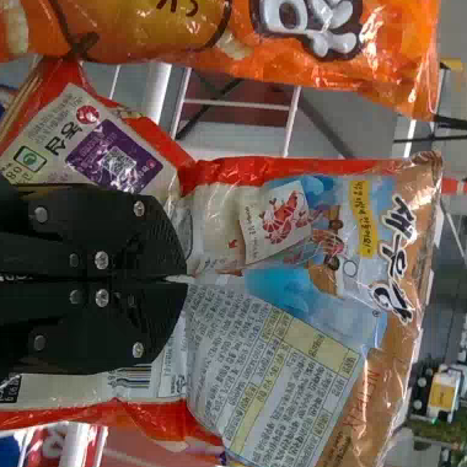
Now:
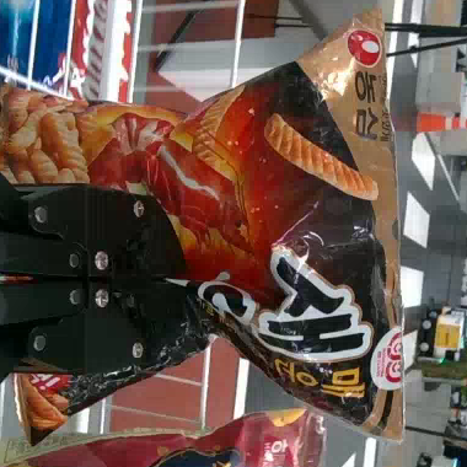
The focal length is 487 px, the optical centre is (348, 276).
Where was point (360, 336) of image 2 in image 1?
out of view
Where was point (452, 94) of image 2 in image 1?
[466, 162]
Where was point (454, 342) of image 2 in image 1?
[448, 403]
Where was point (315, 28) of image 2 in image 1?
[333, 142]
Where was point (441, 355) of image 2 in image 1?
[434, 415]
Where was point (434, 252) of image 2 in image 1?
[435, 307]
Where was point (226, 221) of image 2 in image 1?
out of view
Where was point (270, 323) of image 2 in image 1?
out of view
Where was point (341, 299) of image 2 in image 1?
out of view
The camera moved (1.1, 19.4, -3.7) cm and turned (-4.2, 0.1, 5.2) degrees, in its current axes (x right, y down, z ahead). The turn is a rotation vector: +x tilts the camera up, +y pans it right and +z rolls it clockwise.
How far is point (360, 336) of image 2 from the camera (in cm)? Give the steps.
Match in image 1: out of view, so can't triangulate
Estimated depth ≈ 15.0 cm
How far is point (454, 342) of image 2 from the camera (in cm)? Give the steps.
Match in image 1: (448, 403)
Lens distortion: small
Corrected for the turn = (448, 403) rotated by (4.2, -0.1, -5.2) degrees = (455, 356)
Disparity in y = 356 - 342 = 14 px
Pixels from centre = 356 - 276 = 80 px
Depth = (focal length × move down - pixels from centre × move ahead) / disparity = (487 × 19.4 - 80 × (-3.7)) / 14 = (9447.8 - (-296)) / 14 = 9743.8 / 14 = 696.0 cm
